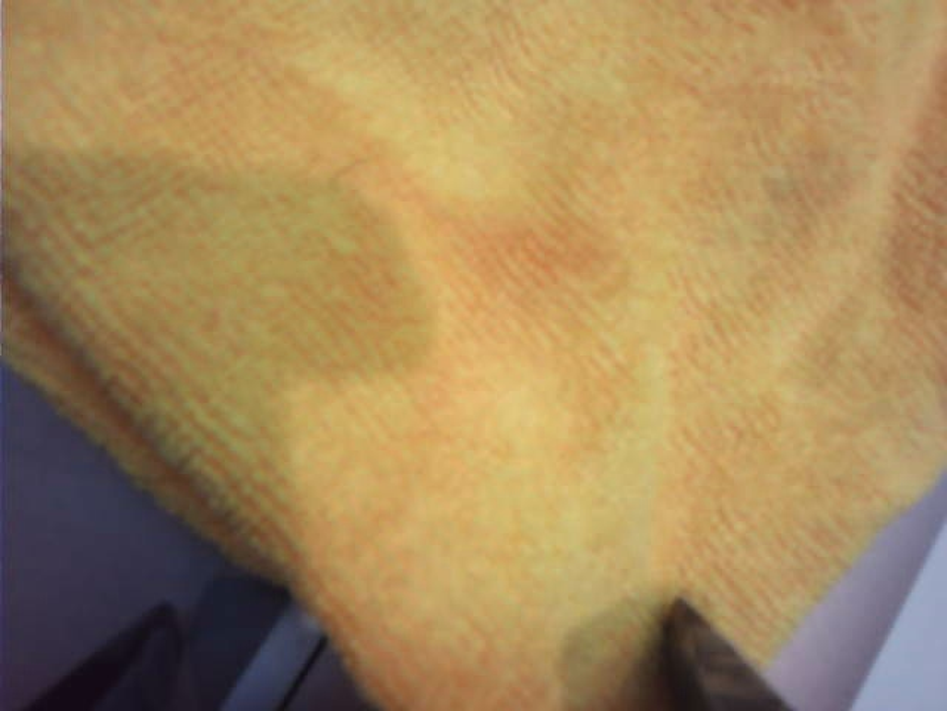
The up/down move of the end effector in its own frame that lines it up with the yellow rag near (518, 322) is 3.7 cm up.
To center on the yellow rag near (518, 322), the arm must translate right.
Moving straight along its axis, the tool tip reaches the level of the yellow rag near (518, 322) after 2.2 cm.
